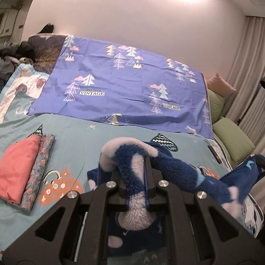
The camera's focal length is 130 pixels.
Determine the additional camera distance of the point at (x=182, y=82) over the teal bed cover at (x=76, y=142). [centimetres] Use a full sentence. Taking the teal bed cover at (x=76, y=142) as the reference, the point at (x=182, y=82) is farther away by 61.1 cm.
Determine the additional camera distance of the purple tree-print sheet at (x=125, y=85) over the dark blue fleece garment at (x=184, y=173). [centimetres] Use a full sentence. Taking the dark blue fleece garment at (x=184, y=173) as the reference, the purple tree-print sheet at (x=125, y=85) is farther away by 71.5 cm.
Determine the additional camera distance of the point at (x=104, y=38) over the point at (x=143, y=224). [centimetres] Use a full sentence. Taking the point at (x=143, y=224) as the reference, the point at (x=104, y=38) is farther away by 79.9 cm.
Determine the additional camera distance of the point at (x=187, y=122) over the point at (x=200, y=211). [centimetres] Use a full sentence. Taking the point at (x=200, y=211) as the reference, the point at (x=187, y=122) is farther away by 85.3 cm.
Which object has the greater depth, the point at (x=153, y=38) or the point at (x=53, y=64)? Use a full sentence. Of the point at (x=153, y=38) and the point at (x=53, y=64), the one with the larger depth is the point at (x=153, y=38).
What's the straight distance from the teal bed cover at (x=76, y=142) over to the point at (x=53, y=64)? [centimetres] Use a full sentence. Measured in 3D, the distance from the teal bed cover at (x=76, y=142) to the point at (x=53, y=64) is 75.5 cm.
